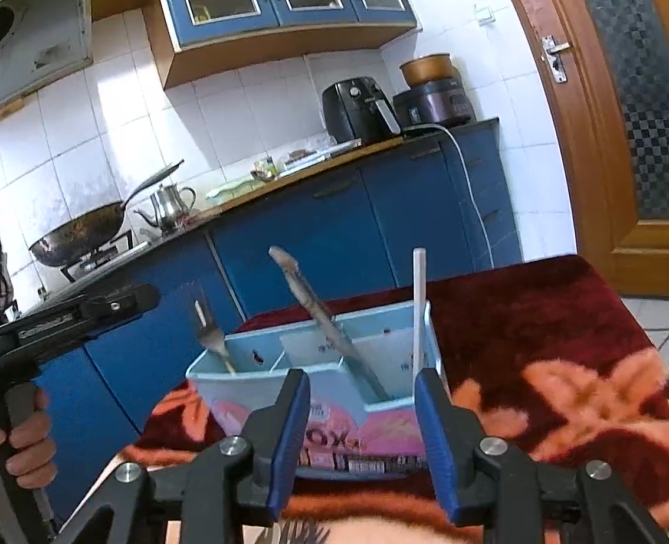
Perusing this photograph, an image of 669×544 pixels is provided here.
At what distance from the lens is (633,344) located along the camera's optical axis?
0.230 metres

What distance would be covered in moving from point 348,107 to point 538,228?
96.2 centimetres

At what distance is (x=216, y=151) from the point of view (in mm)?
1258

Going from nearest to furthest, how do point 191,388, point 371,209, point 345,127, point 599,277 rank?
point 599,277
point 191,388
point 371,209
point 345,127

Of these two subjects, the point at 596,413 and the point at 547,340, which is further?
the point at 547,340

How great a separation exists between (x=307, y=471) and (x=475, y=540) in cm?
14.1

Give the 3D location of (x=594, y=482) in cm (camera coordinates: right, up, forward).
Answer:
(5.7, -4.7, 5.5)

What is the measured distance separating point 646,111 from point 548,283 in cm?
101.9

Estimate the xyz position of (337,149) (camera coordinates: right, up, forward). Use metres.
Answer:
(0.006, 0.372, 1.059)

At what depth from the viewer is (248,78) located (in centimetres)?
129.0

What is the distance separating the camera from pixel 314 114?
146.1 cm

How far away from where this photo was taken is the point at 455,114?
129.3cm

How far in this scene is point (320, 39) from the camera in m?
1.258

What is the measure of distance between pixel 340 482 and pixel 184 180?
1.215 metres

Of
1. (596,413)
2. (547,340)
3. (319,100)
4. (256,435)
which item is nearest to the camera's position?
(256,435)

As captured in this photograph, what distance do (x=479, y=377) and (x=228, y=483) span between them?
275mm

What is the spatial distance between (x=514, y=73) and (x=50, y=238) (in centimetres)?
164.6

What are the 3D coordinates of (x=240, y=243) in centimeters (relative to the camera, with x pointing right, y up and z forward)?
(-22.3, 6.7, 83.6)

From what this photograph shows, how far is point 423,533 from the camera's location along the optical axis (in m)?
0.174

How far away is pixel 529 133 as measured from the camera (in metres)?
1.243

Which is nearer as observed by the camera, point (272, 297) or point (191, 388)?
point (191, 388)

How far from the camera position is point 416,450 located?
21.7 cm

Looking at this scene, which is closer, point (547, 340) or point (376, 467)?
point (376, 467)
